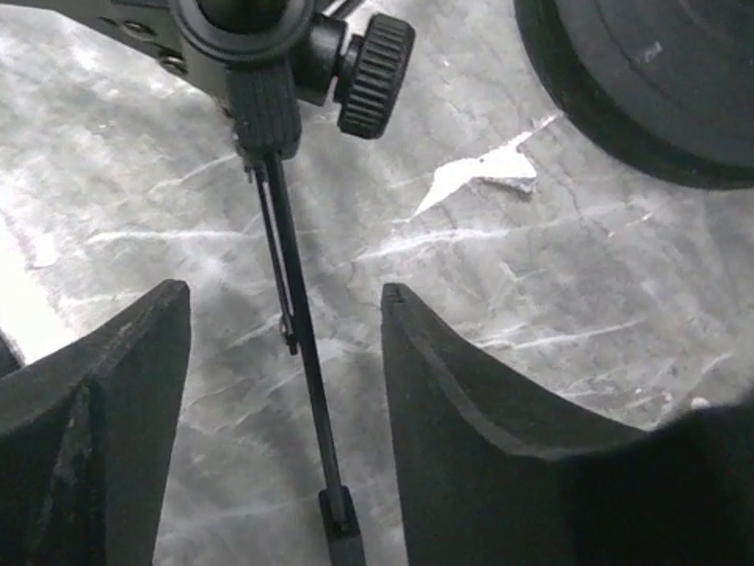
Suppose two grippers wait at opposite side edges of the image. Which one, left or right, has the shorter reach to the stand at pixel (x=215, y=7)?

Left

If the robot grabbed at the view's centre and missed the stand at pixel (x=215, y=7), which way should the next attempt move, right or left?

Left

